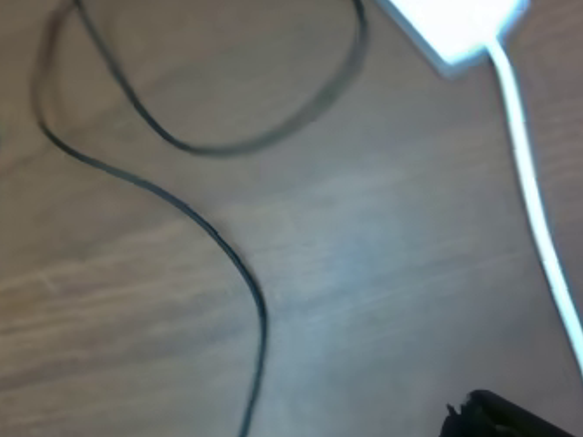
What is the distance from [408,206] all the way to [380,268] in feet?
0.14

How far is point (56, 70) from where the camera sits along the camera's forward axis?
0.44 meters

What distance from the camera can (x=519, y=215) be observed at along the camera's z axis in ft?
1.22

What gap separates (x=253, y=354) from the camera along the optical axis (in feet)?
1.24

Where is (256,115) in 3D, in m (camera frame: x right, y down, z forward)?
(-0.026, -0.074, 0.408)

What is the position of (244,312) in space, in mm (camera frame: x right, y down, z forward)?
(-33, 63, 383)

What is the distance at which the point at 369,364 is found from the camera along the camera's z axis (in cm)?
36.6

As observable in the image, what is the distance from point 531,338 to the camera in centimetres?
35.6

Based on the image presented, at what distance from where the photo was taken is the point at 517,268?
365 millimetres

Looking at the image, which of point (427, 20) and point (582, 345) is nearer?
point (582, 345)

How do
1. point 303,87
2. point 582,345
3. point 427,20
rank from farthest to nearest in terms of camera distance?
point 303,87 → point 427,20 → point 582,345

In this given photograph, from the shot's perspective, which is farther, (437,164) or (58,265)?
(58,265)

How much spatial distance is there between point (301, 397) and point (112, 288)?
15.4 cm

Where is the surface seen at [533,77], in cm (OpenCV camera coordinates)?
(14.8, -8.9, 38.5)

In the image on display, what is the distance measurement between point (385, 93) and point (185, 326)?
8.24 inches

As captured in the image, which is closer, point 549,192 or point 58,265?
point 549,192

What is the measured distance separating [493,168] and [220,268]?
185 millimetres

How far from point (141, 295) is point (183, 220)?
62 millimetres

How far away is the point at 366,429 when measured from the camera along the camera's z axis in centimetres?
35.9

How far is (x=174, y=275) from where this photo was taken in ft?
1.29

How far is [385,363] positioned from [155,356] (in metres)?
0.15

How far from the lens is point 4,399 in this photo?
0.39 metres

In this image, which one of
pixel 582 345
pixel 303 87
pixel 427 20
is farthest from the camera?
pixel 303 87
